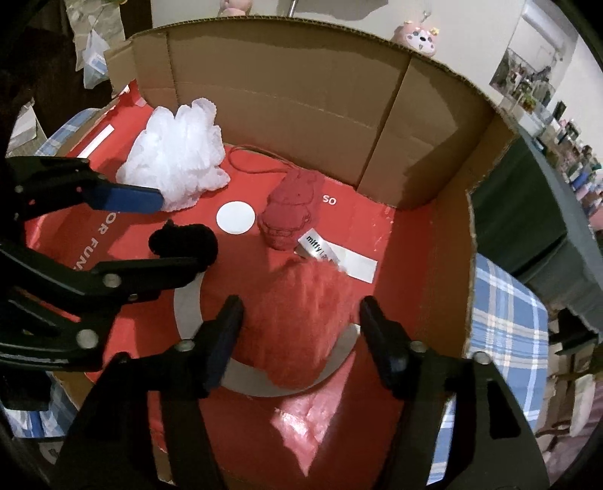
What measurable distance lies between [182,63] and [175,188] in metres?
0.135

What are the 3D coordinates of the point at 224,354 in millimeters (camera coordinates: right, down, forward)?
(-30, 46, 82)

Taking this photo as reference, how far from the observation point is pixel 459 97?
0.339 ft

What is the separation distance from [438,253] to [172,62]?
11.45 inches

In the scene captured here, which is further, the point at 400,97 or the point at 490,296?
the point at 490,296

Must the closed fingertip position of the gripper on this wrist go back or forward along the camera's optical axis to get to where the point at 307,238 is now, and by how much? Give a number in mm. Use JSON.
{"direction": "forward", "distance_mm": 30}

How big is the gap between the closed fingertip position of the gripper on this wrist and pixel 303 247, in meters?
0.045

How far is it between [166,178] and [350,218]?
6.00 inches

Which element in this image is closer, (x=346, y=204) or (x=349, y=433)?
(x=349, y=433)

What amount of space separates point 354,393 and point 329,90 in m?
0.213

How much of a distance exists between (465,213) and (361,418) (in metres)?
0.147

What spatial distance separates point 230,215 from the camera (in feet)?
0.609

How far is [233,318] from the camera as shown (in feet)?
0.320

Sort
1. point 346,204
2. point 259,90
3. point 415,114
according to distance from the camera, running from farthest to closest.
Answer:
point 346,204 > point 259,90 > point 415,114

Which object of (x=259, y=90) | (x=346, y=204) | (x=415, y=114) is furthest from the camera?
(x=346, y=204)

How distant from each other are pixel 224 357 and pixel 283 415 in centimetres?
7.9

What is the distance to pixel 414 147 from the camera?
0.498ft

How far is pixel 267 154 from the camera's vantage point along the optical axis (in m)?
0.221

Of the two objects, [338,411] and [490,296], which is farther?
[490,296]

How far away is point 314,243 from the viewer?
6.20 inches

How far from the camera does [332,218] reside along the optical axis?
19.7 centimetres

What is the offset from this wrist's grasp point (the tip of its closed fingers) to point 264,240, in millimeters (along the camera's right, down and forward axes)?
(-28, -36, 51)

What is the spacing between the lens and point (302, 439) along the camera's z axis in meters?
0.111

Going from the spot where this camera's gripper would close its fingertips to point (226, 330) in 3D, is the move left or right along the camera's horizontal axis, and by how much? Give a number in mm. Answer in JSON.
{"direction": "left", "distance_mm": 32}

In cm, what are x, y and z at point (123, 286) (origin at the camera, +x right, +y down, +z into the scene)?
(-7.0, 1.8, 7.2)

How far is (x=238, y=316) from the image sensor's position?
10.4 cm

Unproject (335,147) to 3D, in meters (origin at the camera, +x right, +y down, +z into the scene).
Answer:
(0.031, -0.079, 0.185)
